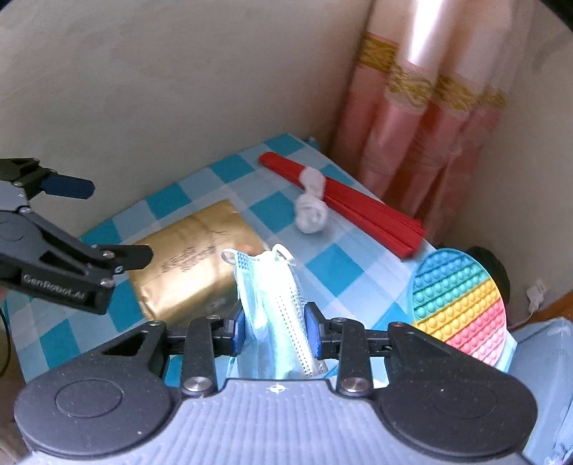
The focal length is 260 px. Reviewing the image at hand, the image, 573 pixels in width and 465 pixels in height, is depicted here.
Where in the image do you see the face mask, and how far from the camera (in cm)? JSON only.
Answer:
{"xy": [272, 304], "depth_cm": 13.4}

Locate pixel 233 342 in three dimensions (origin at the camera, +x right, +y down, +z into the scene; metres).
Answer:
(-0.017, 0.037, 0.097)

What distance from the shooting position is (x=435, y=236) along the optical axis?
0.835 m

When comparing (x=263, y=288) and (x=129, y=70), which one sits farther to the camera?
(x=129, y=70)

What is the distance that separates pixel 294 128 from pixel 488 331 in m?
0.485

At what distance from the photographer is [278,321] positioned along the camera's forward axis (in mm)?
131

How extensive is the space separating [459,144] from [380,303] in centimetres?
46.9

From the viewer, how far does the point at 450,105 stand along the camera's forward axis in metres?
0.349

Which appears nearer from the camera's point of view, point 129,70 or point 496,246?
point 129,70

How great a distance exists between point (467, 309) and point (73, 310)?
51.6 cm

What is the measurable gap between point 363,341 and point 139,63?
31.5 cm

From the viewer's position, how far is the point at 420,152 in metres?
0.447

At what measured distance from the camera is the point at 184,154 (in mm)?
356

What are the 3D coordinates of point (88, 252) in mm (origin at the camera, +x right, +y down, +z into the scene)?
(-100, 4, 116)

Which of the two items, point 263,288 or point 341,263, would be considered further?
point 341,263

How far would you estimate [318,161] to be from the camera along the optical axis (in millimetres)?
435

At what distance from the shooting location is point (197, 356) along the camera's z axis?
71 millimetres

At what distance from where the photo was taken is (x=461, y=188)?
0.777 metres

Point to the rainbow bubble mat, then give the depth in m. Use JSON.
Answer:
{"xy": [462, 304], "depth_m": 0.301}
